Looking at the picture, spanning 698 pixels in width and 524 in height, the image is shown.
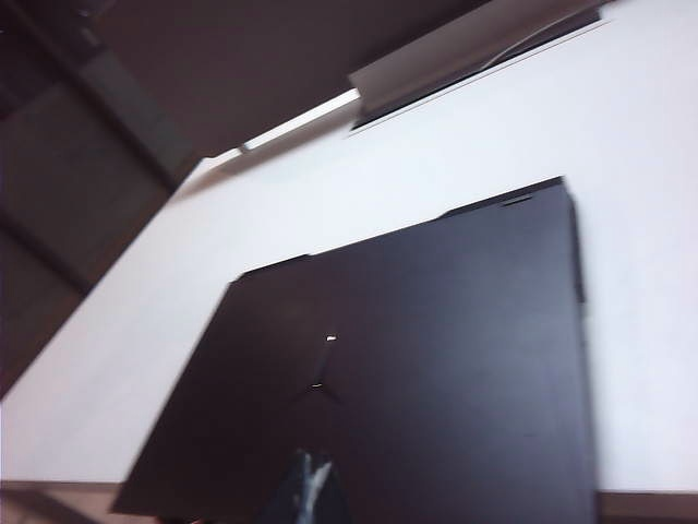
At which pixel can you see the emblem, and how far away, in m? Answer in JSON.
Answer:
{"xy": [316, 389], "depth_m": 0.360}

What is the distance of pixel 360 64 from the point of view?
82.7cm

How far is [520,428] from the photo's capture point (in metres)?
0.253

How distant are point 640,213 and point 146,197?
3117 millimetres

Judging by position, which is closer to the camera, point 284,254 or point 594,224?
point 594,224

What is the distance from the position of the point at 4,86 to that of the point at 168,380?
8.818 ft

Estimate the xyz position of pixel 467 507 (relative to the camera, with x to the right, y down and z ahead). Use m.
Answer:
(0.054, 0.118, 0.239)

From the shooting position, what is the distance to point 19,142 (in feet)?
8.339

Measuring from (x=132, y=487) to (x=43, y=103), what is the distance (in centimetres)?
283.5

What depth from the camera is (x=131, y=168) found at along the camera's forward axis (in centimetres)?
298.5

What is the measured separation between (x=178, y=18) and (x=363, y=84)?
0.340 metres

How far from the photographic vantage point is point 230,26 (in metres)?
0.839

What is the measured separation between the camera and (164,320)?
64.7cm

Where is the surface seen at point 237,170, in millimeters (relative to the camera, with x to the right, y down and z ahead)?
(-234, -178, 985)

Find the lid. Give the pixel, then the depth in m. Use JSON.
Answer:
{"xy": [436, 360], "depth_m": 0.316}

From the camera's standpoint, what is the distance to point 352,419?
0.320m

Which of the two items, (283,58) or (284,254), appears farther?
(283,58)

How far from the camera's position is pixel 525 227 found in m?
0.359

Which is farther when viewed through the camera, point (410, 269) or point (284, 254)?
point (284, 254)
